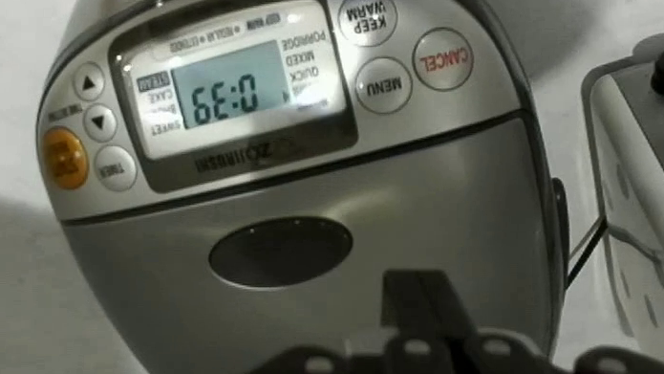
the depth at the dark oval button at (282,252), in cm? 28.1 cm
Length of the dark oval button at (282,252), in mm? 60 mm
